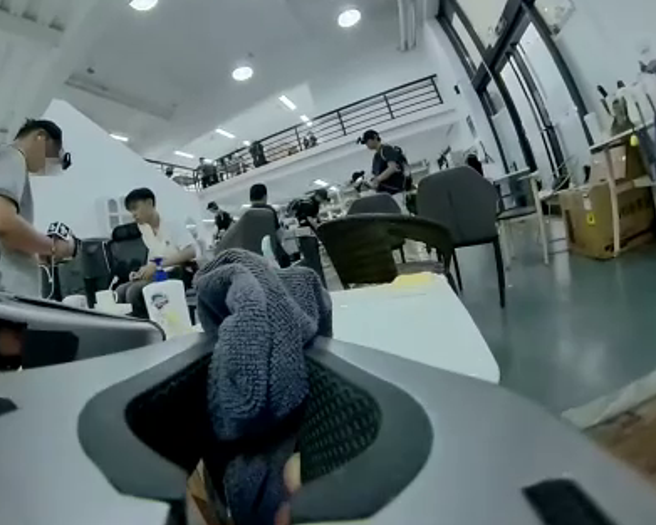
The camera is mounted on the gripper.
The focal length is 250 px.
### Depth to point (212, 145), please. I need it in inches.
about 255.3 in

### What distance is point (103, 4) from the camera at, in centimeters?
about 62.1 cm

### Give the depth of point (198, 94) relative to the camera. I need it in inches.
about 212.1 in

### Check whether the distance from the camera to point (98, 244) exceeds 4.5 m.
no

